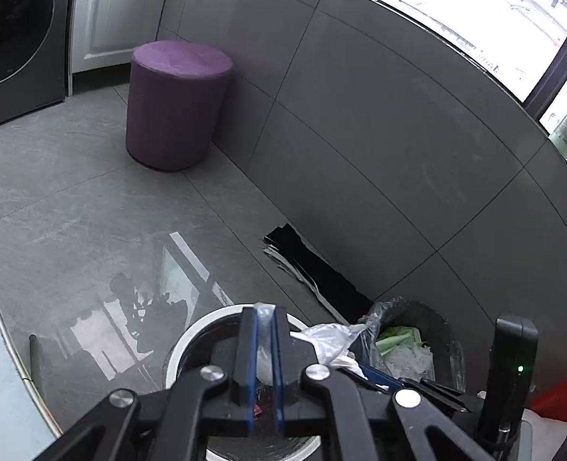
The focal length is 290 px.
Point column 89, row 217 is how far from the camera?
(1) 67.1 centimetres (2) 44.8 centimetres
Answer: 1
Tell me whether point column 89, row 58 is closer to the camera than point column 208, row 257.
(1) Yes (2) No
Answer: 2
For this image, determine the depth of point column 297, row 250.
(1) 48.9 centimetres (2) 154.2 centimetres (3) 86.8 centimetres
Answer: 3
Point column 370, row 4 vs point column 350, row 201: is the first one nearer the camera?
(1) Yes (2) No
Answer: 1
Not the pixel distance, the real one: how far is point column 89, row 58 from point column 350, row 201?
(1) 78.9 centimetres (2) 118.5 centimetres
Answer: 2
